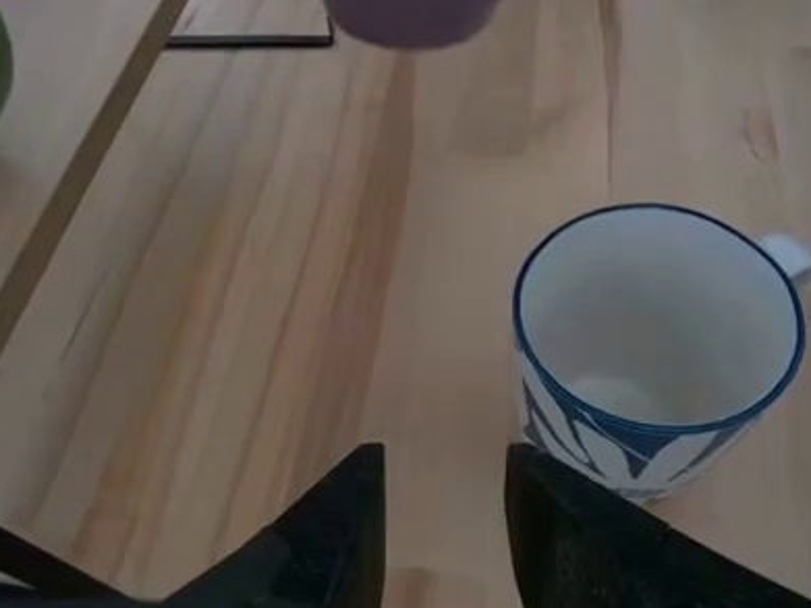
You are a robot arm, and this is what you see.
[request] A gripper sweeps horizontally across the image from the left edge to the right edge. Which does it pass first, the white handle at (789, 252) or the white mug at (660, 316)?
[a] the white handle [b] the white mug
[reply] b
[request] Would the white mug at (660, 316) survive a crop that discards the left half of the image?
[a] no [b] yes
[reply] b
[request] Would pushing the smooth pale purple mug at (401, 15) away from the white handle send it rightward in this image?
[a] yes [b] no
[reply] b
